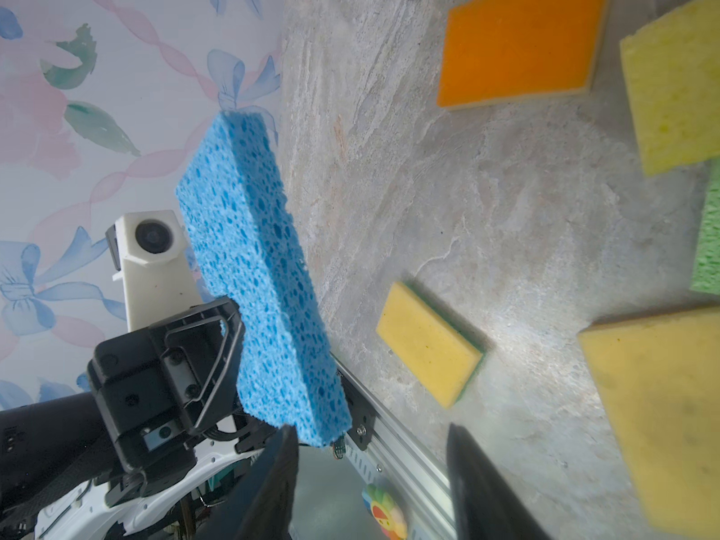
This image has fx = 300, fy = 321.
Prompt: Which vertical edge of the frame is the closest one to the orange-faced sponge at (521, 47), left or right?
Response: right

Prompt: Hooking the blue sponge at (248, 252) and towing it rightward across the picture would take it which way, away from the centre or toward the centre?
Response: toward the centre

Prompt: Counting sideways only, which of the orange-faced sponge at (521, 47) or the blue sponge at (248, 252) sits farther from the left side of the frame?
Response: the orange-faced sponge

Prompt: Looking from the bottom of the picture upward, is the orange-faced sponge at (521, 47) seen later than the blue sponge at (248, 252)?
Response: yes

